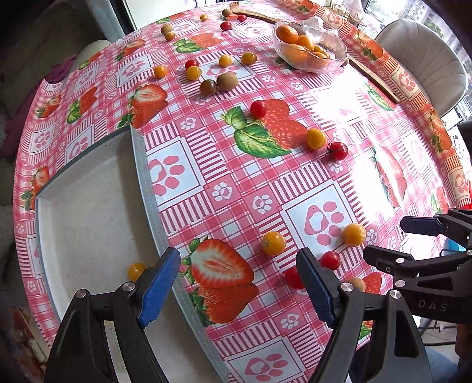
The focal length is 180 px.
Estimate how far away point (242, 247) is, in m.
0.169
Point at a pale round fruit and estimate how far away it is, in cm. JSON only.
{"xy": [227, 81], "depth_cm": 18.8}
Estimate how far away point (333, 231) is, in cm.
17.0
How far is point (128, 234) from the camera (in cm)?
16.5
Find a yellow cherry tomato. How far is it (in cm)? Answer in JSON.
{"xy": [274, 244], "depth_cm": 15.3}
